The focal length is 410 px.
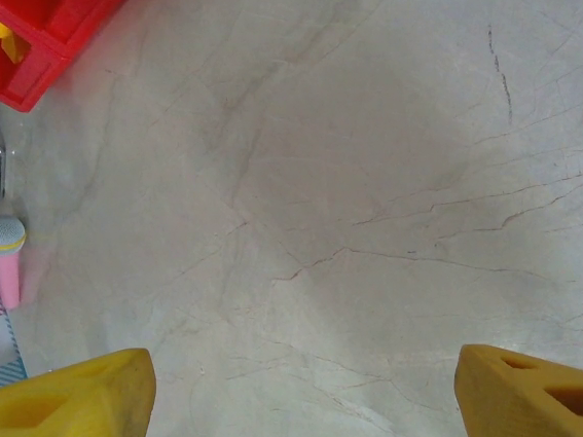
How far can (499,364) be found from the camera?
78 mm

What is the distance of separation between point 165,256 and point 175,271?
18 millimetres

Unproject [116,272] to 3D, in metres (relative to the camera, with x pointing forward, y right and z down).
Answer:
(0.428, -0.185, 0.058)

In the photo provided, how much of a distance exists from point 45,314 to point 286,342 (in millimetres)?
456

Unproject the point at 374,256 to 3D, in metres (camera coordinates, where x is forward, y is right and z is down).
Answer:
(0.236, 0.049, 0.022)

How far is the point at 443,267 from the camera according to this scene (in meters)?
0.21

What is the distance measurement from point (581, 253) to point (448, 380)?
0.10 m

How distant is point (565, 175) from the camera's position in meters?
0.17

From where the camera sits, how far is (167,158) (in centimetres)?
33.7

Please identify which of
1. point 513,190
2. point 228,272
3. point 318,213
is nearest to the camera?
point 513,190

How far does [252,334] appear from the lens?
0.32 metres

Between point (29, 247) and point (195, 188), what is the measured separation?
1.276 ft

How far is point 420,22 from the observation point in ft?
0.64

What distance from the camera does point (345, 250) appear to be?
0.811 feet

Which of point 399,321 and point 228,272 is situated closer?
point 399,321

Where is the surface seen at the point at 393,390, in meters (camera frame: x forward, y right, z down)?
(0.247, 0.063, 0.106)

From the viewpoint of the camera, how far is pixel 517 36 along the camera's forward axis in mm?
171

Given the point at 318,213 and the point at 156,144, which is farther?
the point at 156,144

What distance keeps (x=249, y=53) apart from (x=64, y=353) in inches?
20.35

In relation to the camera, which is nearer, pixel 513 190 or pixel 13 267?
pixel 513 190

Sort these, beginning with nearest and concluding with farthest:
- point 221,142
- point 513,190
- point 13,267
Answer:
point 513,190 < point 221,142 < point 13,267

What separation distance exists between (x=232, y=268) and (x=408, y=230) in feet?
0.49

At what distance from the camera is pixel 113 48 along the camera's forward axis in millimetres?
352
